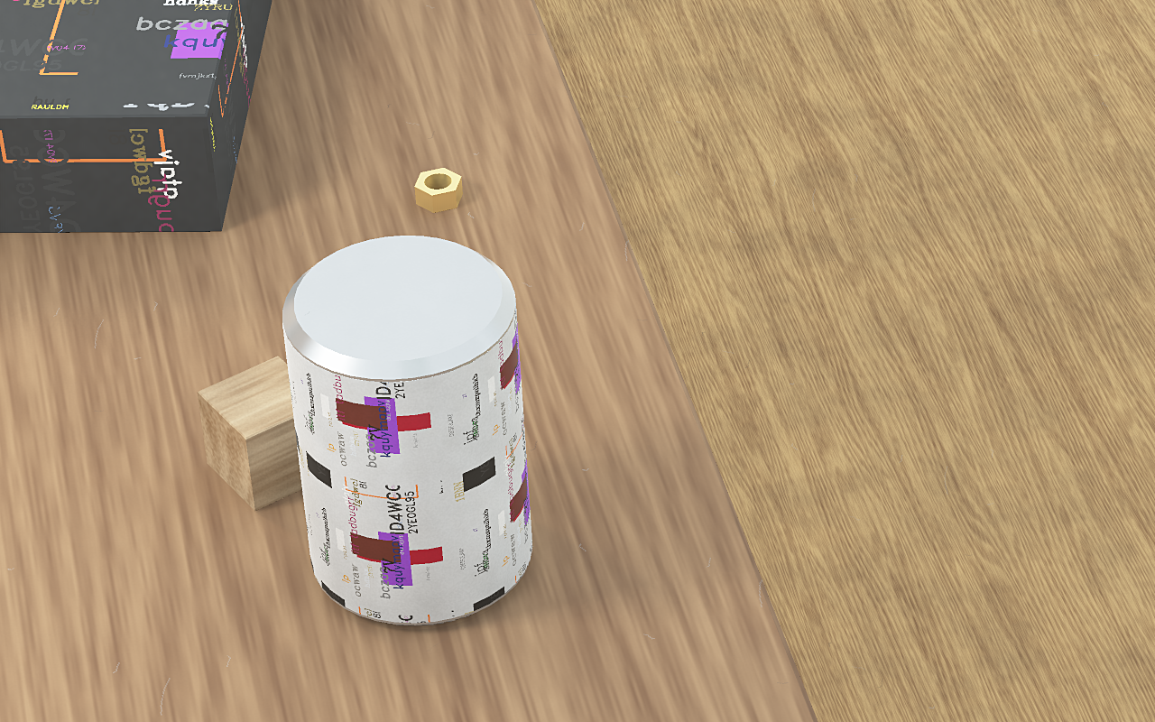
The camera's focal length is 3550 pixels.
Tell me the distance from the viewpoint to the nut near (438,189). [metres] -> ~1.34 m.
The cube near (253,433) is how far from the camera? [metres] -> ~1.19 m.
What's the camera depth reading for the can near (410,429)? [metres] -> ~1.11 m.
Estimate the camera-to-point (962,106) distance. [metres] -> ~3.01 m.
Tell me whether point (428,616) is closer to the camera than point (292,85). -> Yes.
